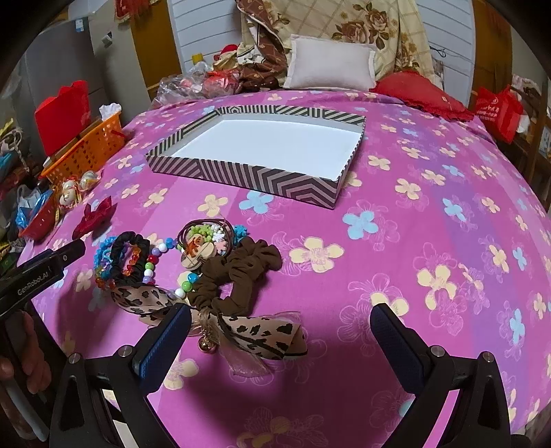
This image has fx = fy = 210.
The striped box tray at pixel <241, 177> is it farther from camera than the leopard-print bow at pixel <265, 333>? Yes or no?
yes
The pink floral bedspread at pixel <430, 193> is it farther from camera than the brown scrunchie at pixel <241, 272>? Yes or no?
yes
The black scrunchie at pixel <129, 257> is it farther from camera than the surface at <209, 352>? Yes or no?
yes
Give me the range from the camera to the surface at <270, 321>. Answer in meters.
0.125 m
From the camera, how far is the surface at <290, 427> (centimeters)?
10.1 cm
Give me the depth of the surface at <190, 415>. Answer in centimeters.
10.7 cm
